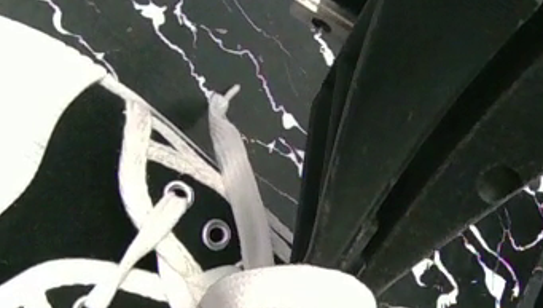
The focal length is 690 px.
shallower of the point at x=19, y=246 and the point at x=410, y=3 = point at x=410, y=3
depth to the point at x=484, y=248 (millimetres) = 363
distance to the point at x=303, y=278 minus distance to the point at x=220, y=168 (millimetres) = -90
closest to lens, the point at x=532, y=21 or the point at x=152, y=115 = point at x=532, y=21
